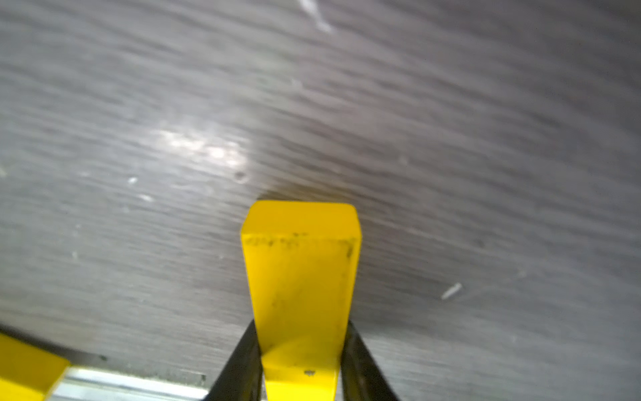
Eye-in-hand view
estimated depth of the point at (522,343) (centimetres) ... 9.0
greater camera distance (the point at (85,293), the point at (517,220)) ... point at (85,293)
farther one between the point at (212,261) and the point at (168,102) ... point at (212,261)
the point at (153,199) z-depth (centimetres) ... 6.6
